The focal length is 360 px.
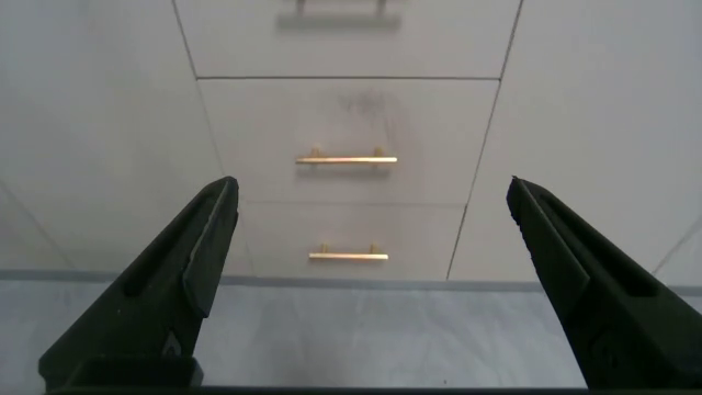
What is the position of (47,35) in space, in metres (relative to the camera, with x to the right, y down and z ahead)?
(-0.375, -0.205, 0.440)

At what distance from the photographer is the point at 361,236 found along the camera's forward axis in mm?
671

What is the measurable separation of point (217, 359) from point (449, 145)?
63.1 cm

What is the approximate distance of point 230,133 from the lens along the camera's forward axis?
52.6cm

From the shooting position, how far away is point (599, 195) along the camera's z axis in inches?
22.91

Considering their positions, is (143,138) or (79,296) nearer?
(143,138)

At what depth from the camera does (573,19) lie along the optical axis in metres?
0.402

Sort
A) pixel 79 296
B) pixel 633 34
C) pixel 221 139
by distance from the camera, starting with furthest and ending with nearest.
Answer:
1. pixel 79 296
2. pixel 221 139
3. pixel 633 34

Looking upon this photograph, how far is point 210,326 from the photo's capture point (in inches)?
31.73

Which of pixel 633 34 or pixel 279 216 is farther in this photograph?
pixel 279 216

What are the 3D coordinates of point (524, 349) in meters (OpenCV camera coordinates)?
(0.363, 0.309, 0.731)

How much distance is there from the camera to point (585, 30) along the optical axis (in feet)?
1.342

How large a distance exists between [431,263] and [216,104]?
0.494m

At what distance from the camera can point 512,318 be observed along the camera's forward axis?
0.777m

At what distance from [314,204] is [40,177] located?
480mm

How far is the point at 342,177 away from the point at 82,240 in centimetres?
58.8

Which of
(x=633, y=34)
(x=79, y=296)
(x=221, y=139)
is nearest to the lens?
(x=633, y=34)

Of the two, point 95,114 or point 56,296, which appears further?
point 56,296

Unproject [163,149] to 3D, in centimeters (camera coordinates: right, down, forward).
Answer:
(-28.8, -7.8, 55.4)

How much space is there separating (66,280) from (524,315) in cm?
113.0

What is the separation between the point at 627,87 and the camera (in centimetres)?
45.3

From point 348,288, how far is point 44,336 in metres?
0.693

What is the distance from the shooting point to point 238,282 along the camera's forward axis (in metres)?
0.891
